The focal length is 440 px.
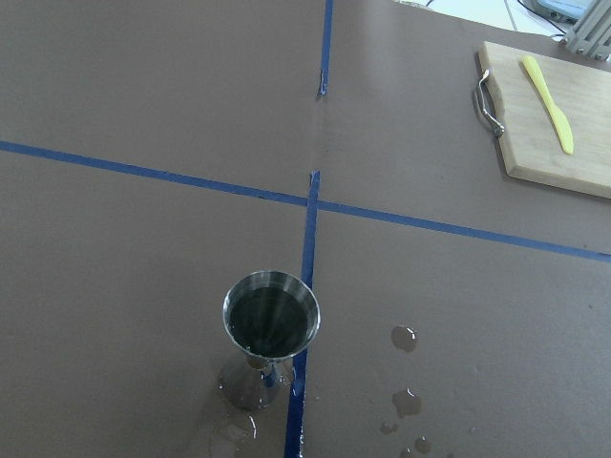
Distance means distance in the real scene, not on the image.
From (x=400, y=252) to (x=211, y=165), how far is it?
19.1 centimetres

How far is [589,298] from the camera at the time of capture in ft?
1.341

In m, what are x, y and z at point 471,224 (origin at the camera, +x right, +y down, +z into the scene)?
(0.161, -0.007, 0.433)

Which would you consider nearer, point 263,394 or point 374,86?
point 263,394

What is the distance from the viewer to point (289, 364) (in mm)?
322

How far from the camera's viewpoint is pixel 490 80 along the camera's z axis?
0.564 m

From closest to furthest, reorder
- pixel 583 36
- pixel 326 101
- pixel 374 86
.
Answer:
pixel 326 101 < pixel 374 86 < pixel 583 36

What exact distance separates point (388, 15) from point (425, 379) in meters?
0.509

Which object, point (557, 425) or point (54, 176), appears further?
point (54, 176)

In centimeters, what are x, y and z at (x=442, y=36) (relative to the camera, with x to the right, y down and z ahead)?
(19.2, -27.4, 62.4)

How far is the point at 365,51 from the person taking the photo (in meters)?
0.566

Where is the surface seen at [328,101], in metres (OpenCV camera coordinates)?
(0.026, -0.145, 0.497)

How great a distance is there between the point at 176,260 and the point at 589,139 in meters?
0.490

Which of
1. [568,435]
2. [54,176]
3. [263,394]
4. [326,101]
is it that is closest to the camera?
[263,394]

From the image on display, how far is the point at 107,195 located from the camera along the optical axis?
37.3cm

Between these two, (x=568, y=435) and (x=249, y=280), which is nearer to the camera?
(x=249, y=280)

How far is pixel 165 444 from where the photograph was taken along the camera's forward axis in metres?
0.277

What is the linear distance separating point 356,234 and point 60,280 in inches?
9.43

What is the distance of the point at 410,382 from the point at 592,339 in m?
0.179

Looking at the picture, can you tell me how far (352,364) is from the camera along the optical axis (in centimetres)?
33.0

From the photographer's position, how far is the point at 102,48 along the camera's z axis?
0.474 meters

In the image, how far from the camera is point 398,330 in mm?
353

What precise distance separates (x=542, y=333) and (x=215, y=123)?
357 mm
